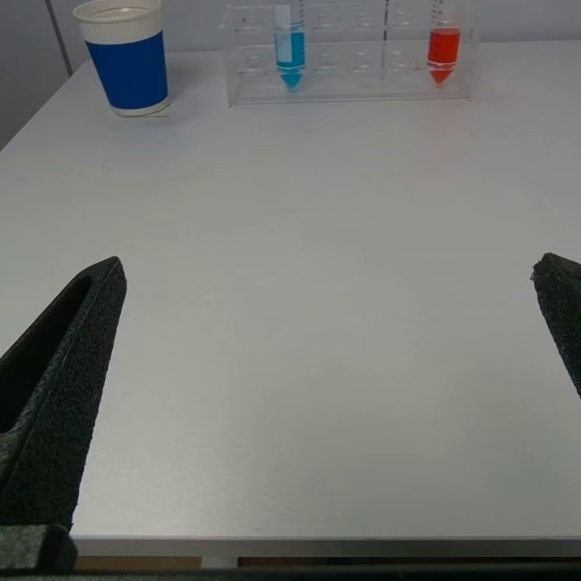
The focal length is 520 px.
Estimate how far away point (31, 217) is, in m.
0.391
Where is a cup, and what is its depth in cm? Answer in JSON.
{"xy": [126, 53], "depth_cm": 46.7}
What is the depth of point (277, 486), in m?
0.226
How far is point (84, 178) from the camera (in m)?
0.428
